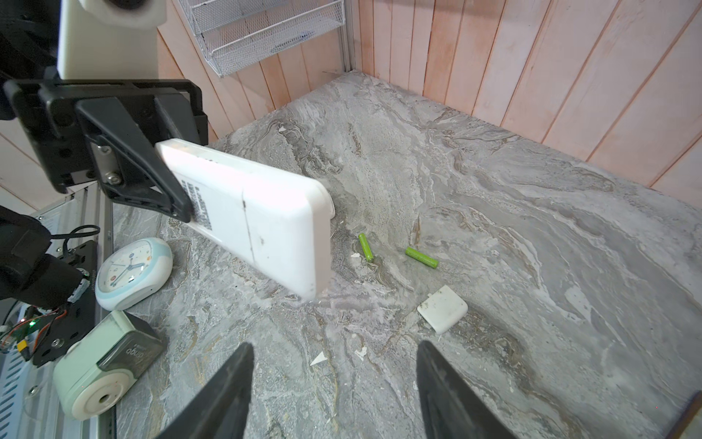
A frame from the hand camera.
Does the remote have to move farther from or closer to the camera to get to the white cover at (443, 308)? farther
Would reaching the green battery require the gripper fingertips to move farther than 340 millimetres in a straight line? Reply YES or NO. NO
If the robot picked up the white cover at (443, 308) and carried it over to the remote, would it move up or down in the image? up
